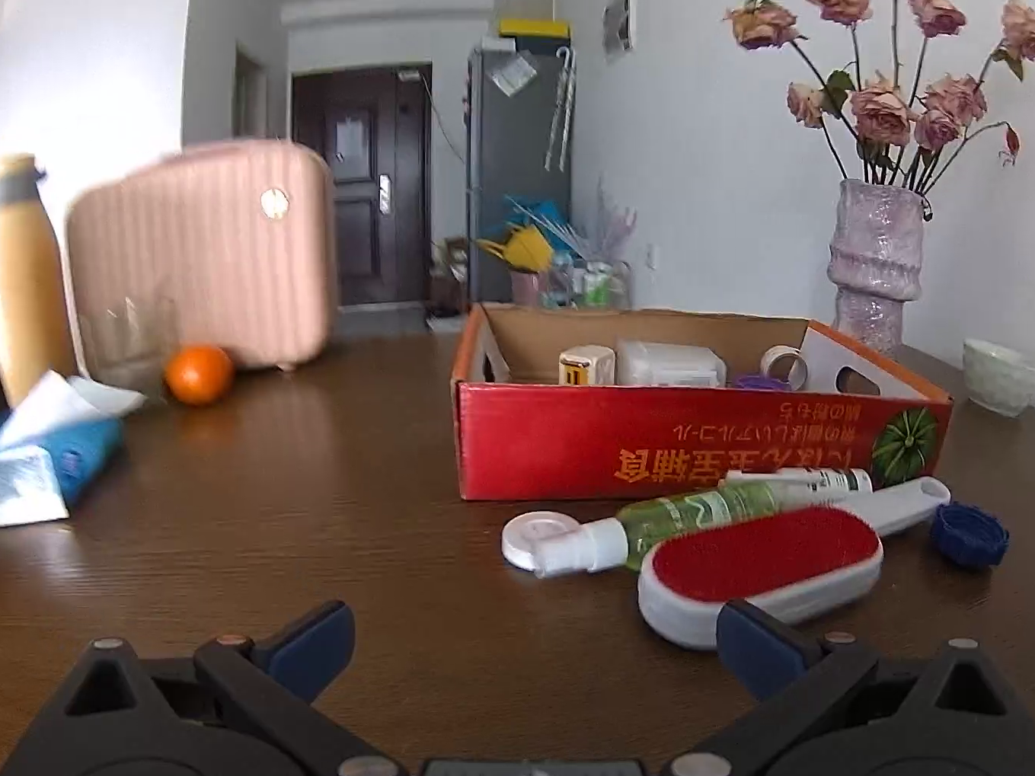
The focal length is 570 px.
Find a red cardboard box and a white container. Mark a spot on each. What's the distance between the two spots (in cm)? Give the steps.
Red cardboard box: at (701, 445), depth ≈ 31.2 cm
White container: at (666, 362), depth ≈ 45.3 cm
Difference in the image plane ≈ 7.3 cm
Depth difference = 45.3 - 31.2 = 14.1 cm
Straight-line distance = √(difference in the image plane² + depth difference²) = √(7.3² + 14.1²) = 15.9 cm
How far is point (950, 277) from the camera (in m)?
0.698
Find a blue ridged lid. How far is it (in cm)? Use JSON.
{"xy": [969, 533], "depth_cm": 25.7}
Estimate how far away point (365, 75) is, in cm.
374.7
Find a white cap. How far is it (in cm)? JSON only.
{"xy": [592, 547], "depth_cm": 25.4}
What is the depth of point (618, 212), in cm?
222.8
